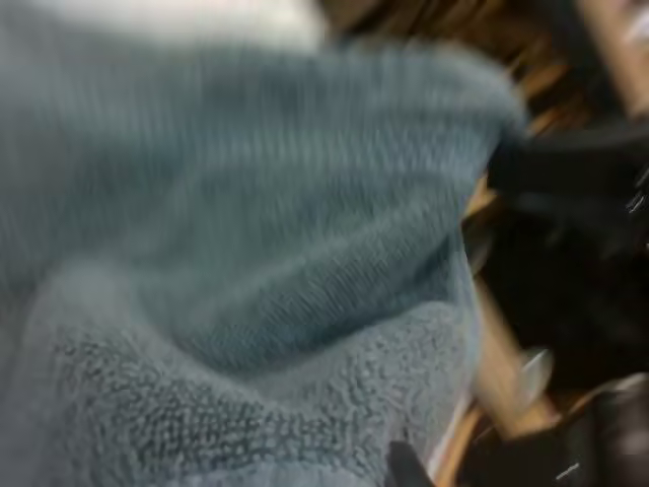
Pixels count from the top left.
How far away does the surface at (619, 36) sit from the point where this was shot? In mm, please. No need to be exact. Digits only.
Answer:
727
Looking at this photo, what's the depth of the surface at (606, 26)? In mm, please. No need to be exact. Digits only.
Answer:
718
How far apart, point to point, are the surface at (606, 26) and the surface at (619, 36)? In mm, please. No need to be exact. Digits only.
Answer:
22
